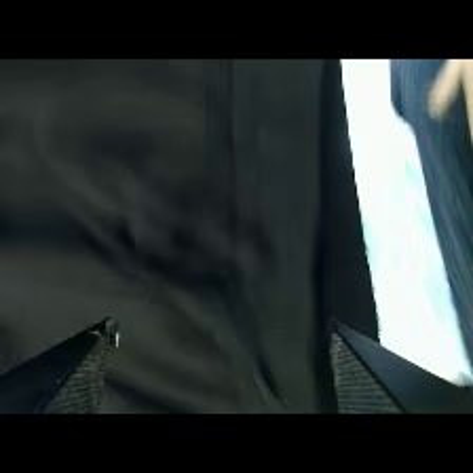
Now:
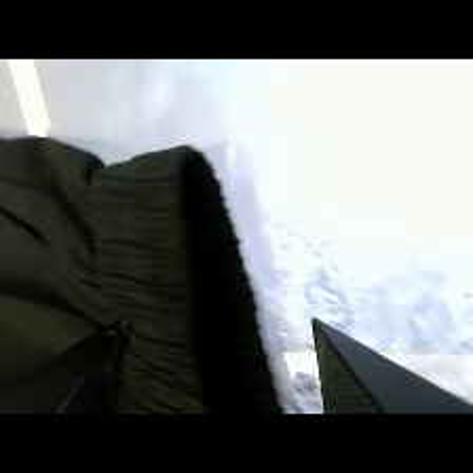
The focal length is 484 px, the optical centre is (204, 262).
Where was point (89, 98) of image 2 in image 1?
out of view
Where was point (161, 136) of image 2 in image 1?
out of view
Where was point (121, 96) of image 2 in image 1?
out of view
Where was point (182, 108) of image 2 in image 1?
out of view
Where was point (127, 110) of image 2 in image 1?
out of view
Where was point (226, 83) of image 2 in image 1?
out of view
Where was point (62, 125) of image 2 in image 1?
out of view
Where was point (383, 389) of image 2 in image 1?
on the gripper
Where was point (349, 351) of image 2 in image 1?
on the gripper
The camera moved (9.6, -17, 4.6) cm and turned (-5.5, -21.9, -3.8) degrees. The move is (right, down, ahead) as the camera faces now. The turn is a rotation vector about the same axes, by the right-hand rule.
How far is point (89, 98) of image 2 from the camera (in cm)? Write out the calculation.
Same point in image 1: out of view, so can't triangulate
Depth ≈ 26.4 cm
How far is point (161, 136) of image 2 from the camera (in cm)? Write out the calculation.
Same point in image 1: out of view, so can't triangulate
Depth ≈ 24.6 cm
